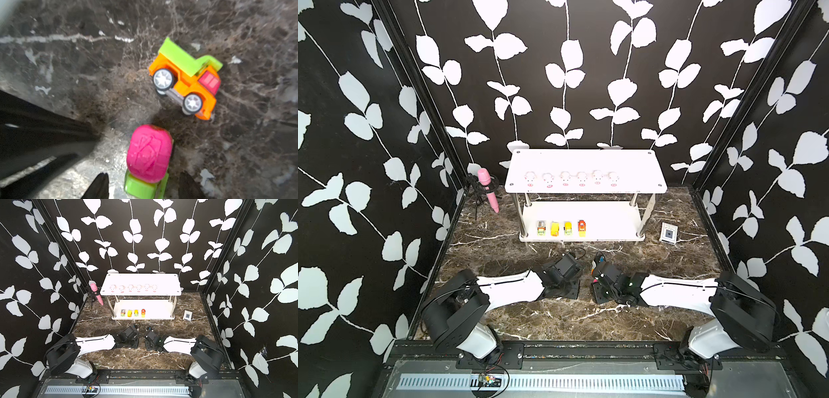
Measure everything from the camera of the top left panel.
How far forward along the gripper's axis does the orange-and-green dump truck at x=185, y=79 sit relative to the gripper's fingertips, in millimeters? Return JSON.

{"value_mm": 23}

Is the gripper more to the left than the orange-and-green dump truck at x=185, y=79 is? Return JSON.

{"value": true}

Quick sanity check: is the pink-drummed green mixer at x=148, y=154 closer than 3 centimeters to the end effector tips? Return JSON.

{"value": true}

